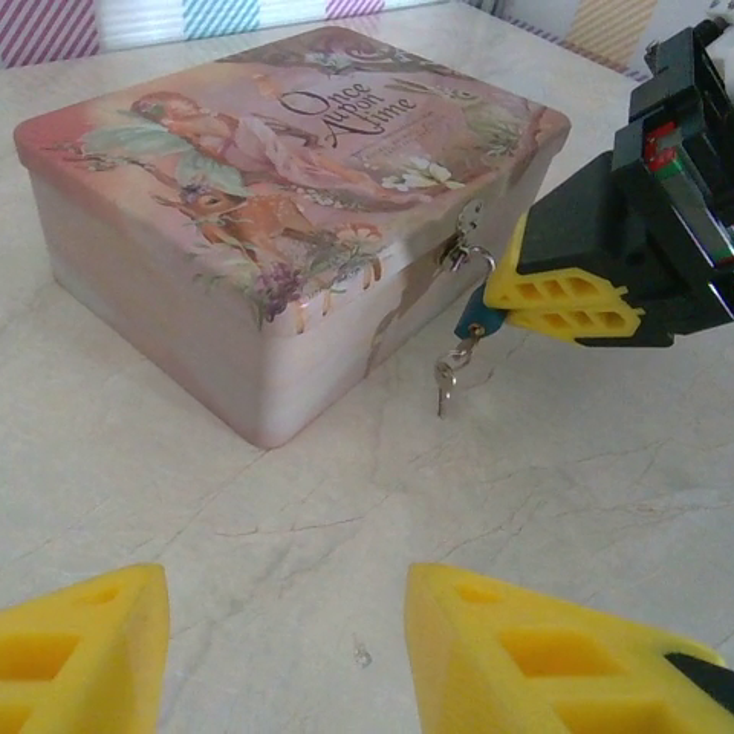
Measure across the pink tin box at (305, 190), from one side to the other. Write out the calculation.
Actual span: about 19.1 cm
Edges: (203, 65), (418, 329)
Span in pixels = sqrt((418 - 203)^2 + (329 - 65)^2) = 340 px
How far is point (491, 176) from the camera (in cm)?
27.8
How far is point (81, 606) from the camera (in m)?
0.08
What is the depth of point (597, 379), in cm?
31.5
